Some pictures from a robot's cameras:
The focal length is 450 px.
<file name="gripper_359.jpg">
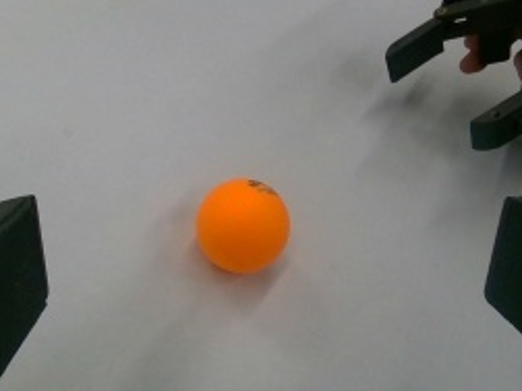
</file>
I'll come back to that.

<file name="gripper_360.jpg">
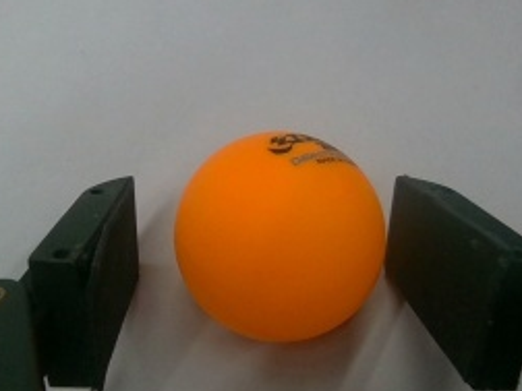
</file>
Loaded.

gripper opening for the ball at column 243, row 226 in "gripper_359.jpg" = 38mm
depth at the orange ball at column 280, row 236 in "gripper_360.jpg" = 71mm
